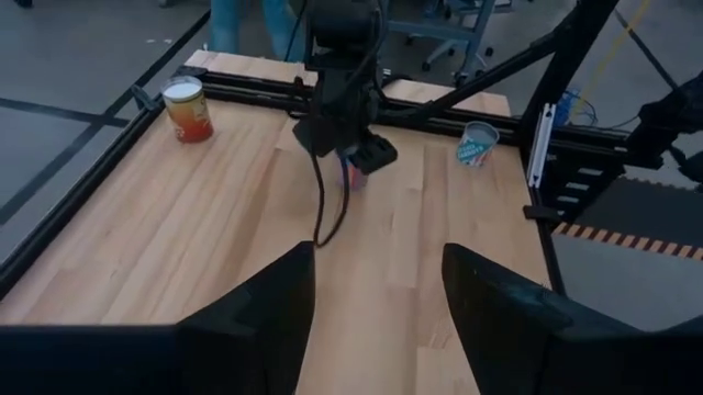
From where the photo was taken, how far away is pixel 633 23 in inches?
124.46

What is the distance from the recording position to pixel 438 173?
0.66 meters

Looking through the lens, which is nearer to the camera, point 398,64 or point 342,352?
point 342,352

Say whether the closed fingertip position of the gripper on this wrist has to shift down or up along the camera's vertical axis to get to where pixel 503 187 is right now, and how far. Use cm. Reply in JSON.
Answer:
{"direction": "up", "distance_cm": 4.4}

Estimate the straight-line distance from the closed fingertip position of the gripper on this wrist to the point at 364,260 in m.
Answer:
0.42

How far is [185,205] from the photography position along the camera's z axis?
56.6 cm

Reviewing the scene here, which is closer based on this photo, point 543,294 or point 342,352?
point 543,294

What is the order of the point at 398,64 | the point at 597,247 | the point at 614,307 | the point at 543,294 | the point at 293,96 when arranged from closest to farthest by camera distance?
the point at 543,294 → the point at 293,96 → the point at 614,307 → the point at 597,247 → the point at 398,64

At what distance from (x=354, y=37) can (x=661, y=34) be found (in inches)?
167.10

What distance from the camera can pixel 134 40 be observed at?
8.334 feet

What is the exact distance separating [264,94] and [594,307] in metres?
1.58

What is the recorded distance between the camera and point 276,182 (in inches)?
24.16

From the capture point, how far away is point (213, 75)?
785 mm

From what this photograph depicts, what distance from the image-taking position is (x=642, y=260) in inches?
65.94

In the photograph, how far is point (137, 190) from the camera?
1.898 ft

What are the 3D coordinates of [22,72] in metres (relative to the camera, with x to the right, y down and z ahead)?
(-2.047, -0.788, 2.176)

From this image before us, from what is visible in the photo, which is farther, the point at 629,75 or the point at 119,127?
the point at 629,75

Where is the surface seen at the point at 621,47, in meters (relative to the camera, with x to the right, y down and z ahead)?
(2.355, -1.347, 3.097)

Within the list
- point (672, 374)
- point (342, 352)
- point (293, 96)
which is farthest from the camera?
point (293, 96)

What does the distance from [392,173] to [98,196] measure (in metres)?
0.49

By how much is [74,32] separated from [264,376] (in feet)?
11.24

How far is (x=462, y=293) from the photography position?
9.2 centimetres

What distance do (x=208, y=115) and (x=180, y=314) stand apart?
14.49 inches

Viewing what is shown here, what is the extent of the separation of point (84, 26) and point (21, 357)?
3.48m

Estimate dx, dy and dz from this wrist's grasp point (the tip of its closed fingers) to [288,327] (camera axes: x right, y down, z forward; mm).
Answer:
(-24, 7, -36)

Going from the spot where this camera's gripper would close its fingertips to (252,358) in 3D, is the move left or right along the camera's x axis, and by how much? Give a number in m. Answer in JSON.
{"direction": "left", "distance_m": 0.026}

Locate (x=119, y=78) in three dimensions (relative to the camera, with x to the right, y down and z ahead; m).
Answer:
(-1.482, -0.771, 2.221)
